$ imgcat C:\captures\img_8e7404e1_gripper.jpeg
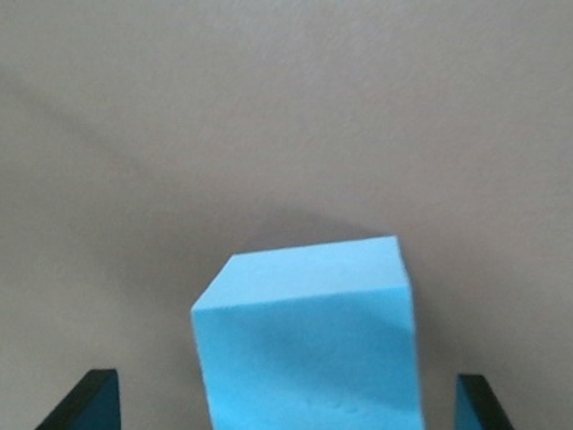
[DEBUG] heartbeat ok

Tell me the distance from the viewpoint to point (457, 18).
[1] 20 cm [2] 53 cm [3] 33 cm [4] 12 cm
[1] 20 cm
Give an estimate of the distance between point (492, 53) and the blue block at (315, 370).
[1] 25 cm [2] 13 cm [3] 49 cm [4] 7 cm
[2] 13 cm
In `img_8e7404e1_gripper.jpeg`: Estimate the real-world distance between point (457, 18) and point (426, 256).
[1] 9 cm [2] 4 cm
[1] 9 cm
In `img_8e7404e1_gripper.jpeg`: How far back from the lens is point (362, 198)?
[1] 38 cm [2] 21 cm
[2] 21 cm
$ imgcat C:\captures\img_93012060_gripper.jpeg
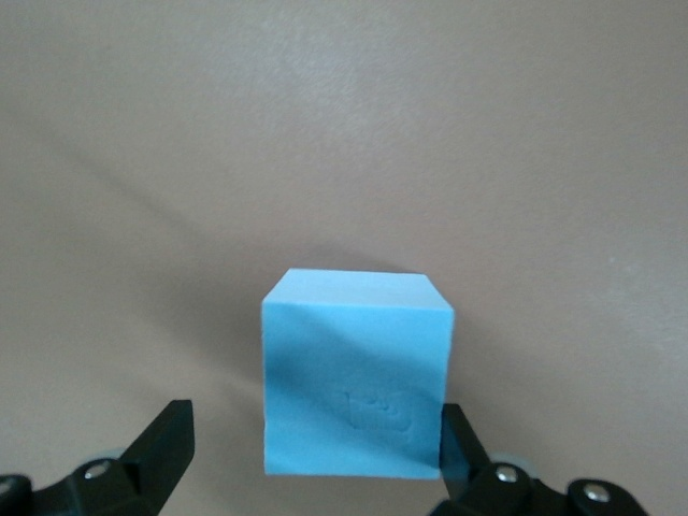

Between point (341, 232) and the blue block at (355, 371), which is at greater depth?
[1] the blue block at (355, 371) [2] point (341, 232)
[2] point (341, 232)
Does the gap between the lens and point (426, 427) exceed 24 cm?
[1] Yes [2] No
[2] No
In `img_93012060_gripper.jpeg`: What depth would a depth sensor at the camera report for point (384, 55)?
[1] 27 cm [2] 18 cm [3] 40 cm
[2] 18 cm
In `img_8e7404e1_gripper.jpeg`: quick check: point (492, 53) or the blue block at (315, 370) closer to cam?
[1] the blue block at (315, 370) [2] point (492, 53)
[1] the blue block at (315, 370)
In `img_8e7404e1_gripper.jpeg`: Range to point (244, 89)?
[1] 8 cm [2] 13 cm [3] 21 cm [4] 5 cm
[3] 21 cm
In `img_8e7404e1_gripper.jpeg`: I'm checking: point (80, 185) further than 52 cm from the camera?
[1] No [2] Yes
[1] No
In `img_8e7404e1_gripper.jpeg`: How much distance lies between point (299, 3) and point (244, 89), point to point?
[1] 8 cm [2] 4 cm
[2] 4 cm
